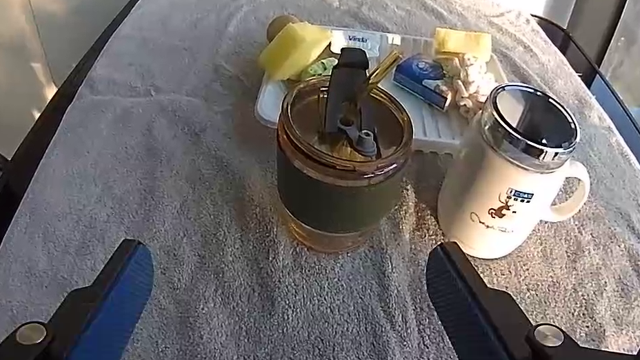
**Question:** If a ripple spread out evenly in all directions from the camera, which object would it pass second, the yellow sponge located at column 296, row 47 or the metal lid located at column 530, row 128?
**Answer:** the yellow sponge

**Question:** If a printer prints this photo starting from its top edge, which of the metal lid or the yellow sponge gets printed first?
**Answer:** the yellow sponge

**Question:** To widen the gap between the yellow sponge and the metal lid by moving only the metal lid, should it be shoved right or left in the image?
**Answer:** right

**Question:** Using column numbers that increase to the right, is the column of the metal lid the bigger number compared with the yellow sponge?
**Answer:** yes

**Question:** Sliding a ruler held flat across the picture from its top edge downward, which of the metal lid or the yellow sponge does the ruler reach first?
**Answer:** the yellow sponge

